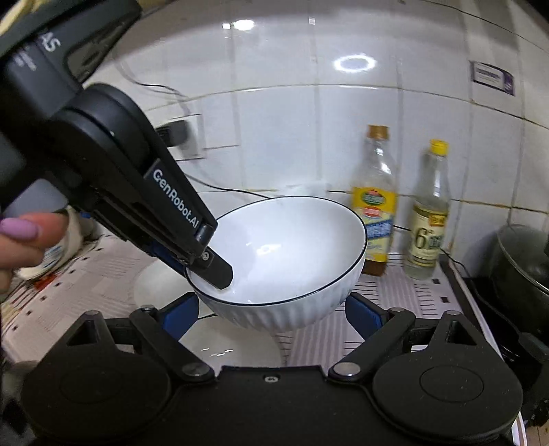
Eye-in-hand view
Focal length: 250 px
Which of these two is further from the camera: the white plate @ (236, 347), the surface at (467, 220)?
Answer: The surface at (467, 220).
What depth does the camera see the surface at (335, 124) at in m?
Answer: Around 0.401 m.
How far is the surface at (247, 65) from the white plate @ (236, 347) in m?
Answer: Around 0.452 m.
Is the distance from the camera to the surface at (178, 163) smaller than the distance from the camera to the surface at (247, 65)? True or false?
Answer: False.
How far would I have to move to get from the surface at (291, 215) to the surface at (270, 33) in a straight line in m?
Answer: Around 0.370 m.
What is the distance between the camera and the surface at (167, 275) in m?
Answer: Around 0.431 m.
